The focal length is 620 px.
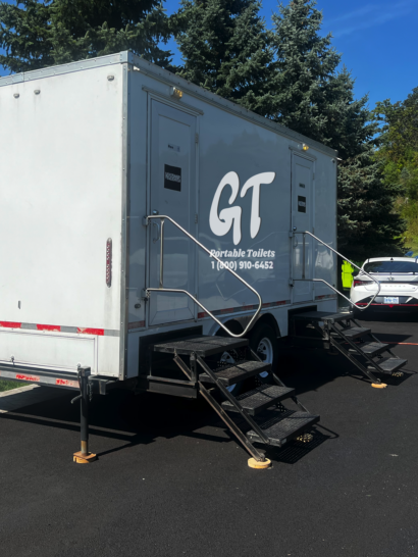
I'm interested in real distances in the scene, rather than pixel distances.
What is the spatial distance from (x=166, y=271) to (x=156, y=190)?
0.76 m

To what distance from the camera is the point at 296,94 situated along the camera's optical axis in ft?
64.1

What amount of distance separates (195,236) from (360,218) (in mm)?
15851

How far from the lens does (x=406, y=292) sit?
46.9 feet

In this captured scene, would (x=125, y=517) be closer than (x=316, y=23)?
Yes

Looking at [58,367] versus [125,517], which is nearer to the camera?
[125,517]

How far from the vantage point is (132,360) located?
535 centimetres

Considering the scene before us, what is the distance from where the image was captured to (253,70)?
61.4ft

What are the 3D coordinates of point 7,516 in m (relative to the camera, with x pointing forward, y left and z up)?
(4.30, 1.36, -1.60)

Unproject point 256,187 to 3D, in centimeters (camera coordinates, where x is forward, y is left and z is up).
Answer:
(744, -58, 111)

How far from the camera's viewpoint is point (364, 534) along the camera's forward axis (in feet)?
13.3

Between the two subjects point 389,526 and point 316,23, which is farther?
point 316,23

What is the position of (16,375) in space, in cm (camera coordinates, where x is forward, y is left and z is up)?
(570, 175, -88)

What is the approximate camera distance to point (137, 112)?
5.29 meters

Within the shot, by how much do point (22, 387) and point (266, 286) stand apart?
3.34 metres

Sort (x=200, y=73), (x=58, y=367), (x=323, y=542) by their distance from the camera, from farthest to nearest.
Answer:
(x=200, y=73) > (x=58, y=367) > (x=323, y=542)

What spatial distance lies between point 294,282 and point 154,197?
3.55 meters

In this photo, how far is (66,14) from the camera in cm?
1454

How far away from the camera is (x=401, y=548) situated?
388cm

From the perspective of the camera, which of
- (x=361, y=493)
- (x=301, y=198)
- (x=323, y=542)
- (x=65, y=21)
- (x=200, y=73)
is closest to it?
(x=323, y=542)

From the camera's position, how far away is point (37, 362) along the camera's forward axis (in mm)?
5712

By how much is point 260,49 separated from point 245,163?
1316cm

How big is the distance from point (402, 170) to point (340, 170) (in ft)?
114
